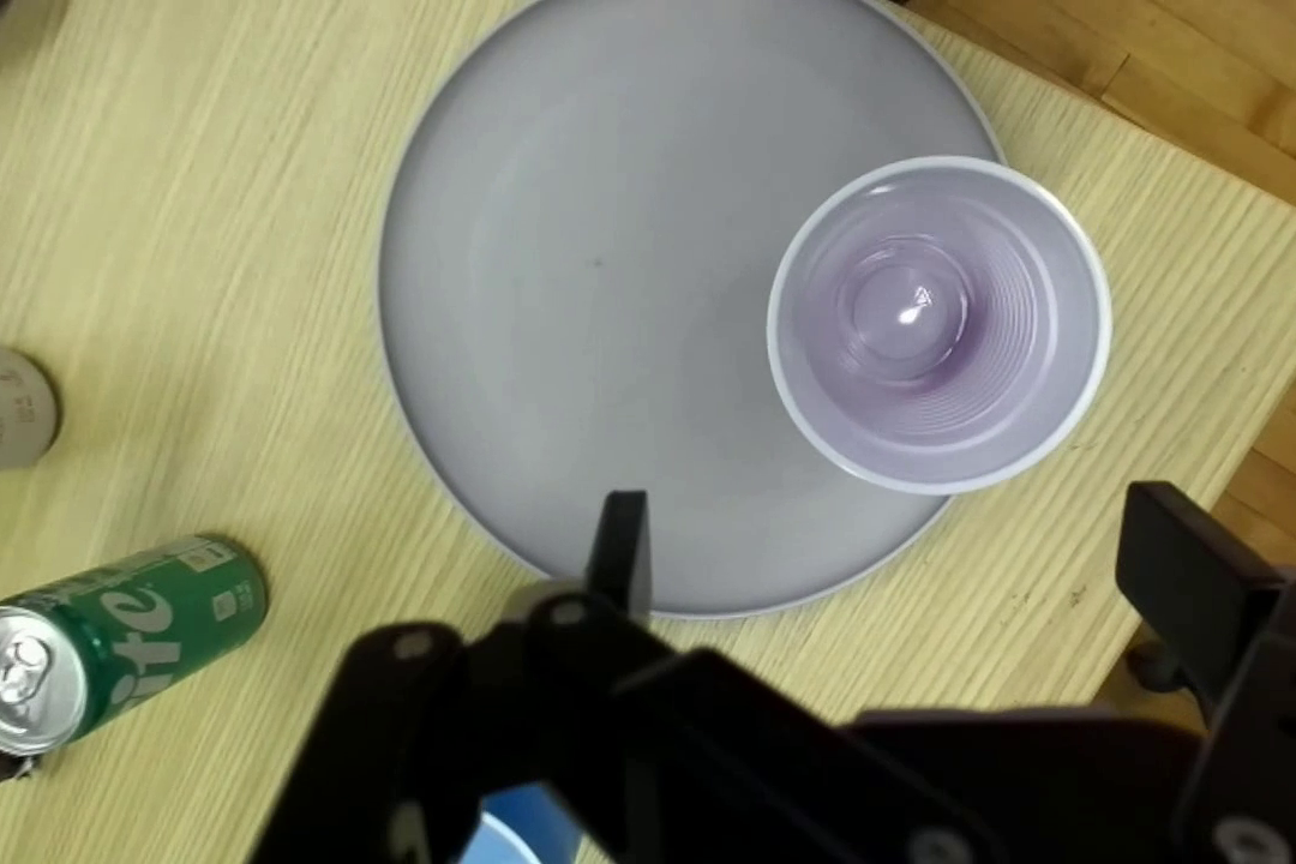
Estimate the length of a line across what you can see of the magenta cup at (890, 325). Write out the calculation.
Actual size: about 9.1 cm
Opposite edges: (767, 325), (1110, 325)
Size in pixels = 1110 - 767 = 343 px
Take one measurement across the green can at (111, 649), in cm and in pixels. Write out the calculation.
Actual size: about 5.3 cm
Opposite edges: (79, 573), (135, 706)
Size in pixels = sqrt((135 - 79)^2 + (706 - 573)^2) = 144 px
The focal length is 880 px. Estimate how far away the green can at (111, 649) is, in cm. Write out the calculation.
Depth = focal length * actual size / size in pixels = 880 * 5.3 / 144 = 32.4 cm
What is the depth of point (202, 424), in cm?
39.9
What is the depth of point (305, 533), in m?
0.400
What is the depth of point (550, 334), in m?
0.376
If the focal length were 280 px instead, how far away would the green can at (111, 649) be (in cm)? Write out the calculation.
Depth = focal length * actual size / size in pixels = 280 * 5.3 / 144 = 10.3 cm
